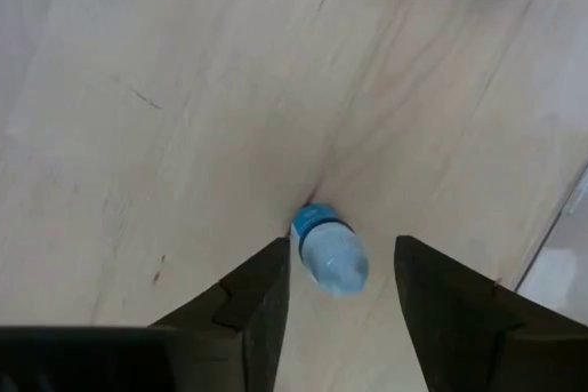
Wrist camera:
1. Operator question: how far should I jog the arm left/right and up/down to center on the small blue-tipped bottle located at x=325, y=239 (inches)? Digits only. Positive means right and up.
-0.2, 0.3
